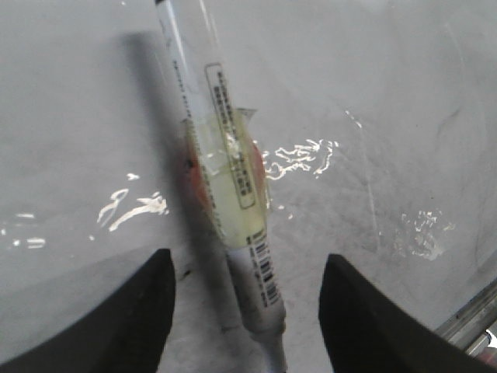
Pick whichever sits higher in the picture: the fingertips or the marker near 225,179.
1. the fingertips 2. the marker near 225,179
2.
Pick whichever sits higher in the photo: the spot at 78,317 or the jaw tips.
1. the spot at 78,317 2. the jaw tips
2.
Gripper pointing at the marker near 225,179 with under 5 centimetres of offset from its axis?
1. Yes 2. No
1.
